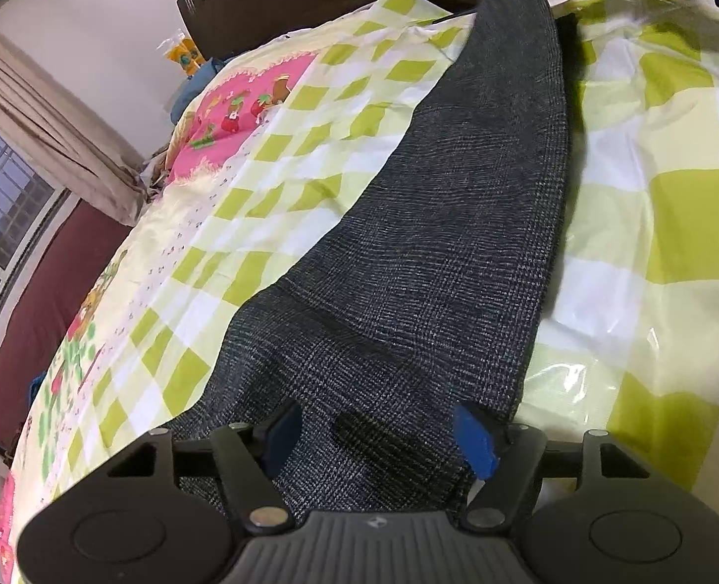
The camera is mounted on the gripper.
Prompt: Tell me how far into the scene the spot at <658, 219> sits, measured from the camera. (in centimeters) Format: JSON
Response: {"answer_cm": 13.4}

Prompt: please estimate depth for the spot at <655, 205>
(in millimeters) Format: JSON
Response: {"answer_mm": 138}

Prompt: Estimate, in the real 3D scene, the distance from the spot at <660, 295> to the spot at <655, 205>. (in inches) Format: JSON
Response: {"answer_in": 2.1}

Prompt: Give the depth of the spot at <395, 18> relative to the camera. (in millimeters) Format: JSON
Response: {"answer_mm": 617}

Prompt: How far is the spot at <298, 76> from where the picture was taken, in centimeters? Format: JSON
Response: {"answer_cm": 61.4}

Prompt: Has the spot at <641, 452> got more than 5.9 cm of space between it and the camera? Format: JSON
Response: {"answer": true}

